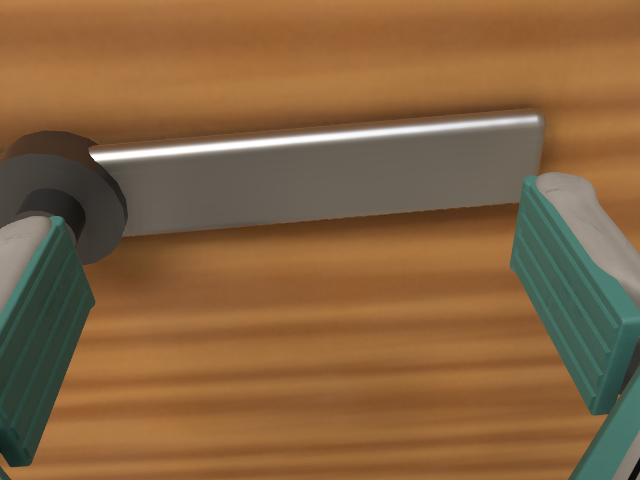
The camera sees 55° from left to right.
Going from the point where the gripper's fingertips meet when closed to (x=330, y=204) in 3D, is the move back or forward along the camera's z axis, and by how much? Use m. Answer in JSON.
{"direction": "forward", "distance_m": 0.031}

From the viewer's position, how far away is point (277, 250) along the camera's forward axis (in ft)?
0.61

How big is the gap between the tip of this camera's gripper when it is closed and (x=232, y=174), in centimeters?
3.4

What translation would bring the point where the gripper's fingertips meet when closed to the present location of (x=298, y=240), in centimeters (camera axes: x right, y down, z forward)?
(-0.2, 0.0, 4.8)

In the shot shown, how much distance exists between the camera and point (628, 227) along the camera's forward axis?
0.19 metres

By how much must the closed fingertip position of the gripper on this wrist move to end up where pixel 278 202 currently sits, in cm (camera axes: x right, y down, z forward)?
(-0.7, -1.0, 3.0)

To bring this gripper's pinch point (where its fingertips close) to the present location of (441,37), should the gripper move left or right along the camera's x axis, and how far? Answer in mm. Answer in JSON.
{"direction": "right", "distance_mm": 34}

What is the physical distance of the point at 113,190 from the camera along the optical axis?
156mm

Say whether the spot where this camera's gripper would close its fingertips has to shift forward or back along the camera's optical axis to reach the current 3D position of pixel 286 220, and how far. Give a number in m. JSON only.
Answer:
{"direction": "forward", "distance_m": 0.034}

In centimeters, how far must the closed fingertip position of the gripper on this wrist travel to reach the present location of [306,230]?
4.6

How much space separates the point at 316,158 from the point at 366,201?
0.064 ft

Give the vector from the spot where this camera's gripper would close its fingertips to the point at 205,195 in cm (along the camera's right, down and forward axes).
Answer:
(-2.6, -1.2, 2.7)

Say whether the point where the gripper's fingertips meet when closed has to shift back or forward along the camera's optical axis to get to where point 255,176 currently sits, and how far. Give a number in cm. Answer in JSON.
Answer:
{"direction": "forward", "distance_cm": 2.4}

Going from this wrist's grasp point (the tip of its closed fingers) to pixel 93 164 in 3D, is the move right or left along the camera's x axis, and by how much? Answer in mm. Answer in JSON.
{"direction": "left", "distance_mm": 52}

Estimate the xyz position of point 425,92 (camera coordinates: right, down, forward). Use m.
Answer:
(0.027, -0.038, 0.158)

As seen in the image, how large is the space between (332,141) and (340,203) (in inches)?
0.75

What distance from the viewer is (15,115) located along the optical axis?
15.5 cm

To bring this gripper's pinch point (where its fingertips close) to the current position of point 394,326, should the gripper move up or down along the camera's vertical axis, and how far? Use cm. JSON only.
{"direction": "down", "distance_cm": 3.0}

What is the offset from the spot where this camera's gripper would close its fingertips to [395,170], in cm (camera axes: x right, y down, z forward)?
(2.5, -1.8, 2.6)

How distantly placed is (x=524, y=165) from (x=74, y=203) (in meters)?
0.12
